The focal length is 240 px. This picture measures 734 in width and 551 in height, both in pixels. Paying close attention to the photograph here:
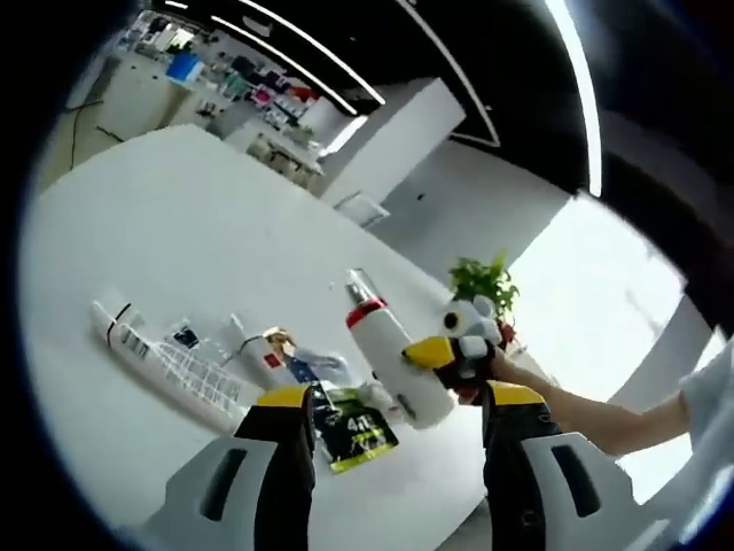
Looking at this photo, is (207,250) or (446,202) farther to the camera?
(446,202)

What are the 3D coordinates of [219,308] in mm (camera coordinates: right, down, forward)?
(-199, 30, 229)

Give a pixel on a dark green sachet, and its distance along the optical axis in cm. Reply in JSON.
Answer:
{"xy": [353, 427], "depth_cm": 24.2}

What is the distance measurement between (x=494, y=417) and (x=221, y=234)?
42.3 cm

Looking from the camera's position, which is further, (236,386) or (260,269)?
(260,269)

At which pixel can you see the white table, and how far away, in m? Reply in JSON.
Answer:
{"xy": [207, 207], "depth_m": 0.332}

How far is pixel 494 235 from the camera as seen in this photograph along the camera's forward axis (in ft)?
8.173

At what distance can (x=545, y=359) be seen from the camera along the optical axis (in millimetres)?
1883

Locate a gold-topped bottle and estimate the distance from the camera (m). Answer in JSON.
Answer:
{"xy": [279, 341], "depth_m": 0.266}

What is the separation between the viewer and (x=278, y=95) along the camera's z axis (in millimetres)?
3229

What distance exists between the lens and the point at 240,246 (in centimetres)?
34.4

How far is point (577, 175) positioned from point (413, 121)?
2051mm

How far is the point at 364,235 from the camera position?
1124mm

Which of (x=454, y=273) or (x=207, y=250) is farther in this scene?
(x=454, y=273)

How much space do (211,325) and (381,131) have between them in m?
2.649

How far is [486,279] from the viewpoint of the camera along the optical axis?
101.4 cm

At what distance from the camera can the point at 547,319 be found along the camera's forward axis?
199.0 centimetres

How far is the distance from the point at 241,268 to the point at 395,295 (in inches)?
20.24

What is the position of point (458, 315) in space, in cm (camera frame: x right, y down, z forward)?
(8.8, 4.3, 31.2)

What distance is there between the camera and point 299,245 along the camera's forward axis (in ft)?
1.727
